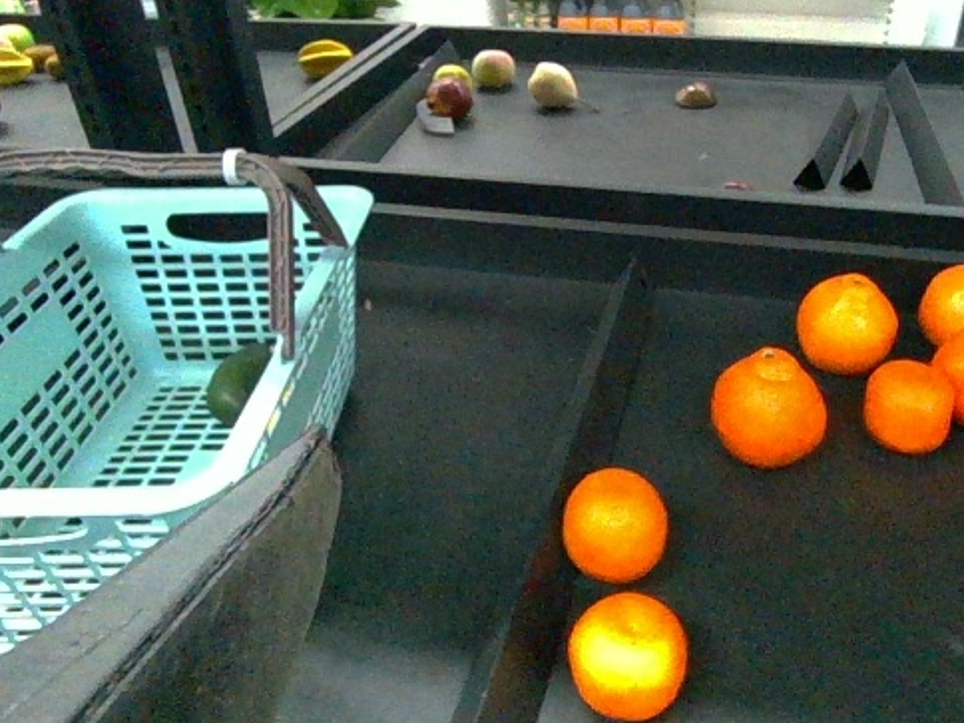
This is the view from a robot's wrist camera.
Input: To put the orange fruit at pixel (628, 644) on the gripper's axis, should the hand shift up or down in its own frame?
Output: Move the gripper down.
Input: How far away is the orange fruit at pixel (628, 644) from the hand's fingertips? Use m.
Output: It's 0.434 m.
